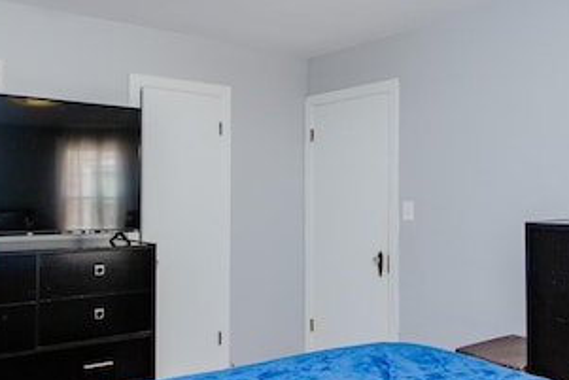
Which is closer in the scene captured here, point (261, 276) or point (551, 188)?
point (551, 188)

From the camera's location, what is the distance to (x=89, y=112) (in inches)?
125

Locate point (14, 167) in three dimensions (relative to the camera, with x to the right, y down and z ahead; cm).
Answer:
(-131, -11, 293)

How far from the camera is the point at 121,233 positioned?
334cm

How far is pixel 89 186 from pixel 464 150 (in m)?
2.09

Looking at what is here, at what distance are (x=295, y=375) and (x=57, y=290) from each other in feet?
4.78

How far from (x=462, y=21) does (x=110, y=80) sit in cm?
207

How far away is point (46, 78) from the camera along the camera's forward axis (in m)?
3.42

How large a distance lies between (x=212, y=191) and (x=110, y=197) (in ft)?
3.16

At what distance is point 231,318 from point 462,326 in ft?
4.89

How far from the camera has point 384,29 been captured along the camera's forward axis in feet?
12.7

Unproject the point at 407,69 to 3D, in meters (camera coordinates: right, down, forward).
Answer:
(0.75, -0.75, 3.91)

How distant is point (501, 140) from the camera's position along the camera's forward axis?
11.3 ft

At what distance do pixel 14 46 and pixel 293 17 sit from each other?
1570mm

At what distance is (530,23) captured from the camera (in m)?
3.28

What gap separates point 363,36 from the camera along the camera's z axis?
159 inches

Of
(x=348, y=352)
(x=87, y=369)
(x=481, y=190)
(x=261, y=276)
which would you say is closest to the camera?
(x=348, y=352)

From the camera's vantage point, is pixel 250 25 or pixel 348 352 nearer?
pixel 348 352

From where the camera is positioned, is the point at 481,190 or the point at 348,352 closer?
the point at 348,352

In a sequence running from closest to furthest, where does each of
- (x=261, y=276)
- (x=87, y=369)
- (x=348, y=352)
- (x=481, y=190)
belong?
(x=348, y=352)
(x=87, y=369)
(x=481, y=190)
(x=261, y=276)

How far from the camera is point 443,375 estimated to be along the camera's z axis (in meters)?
1.93

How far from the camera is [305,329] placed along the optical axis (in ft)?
15.0

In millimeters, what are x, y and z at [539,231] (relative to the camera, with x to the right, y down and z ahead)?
(1085, 179, 2727)
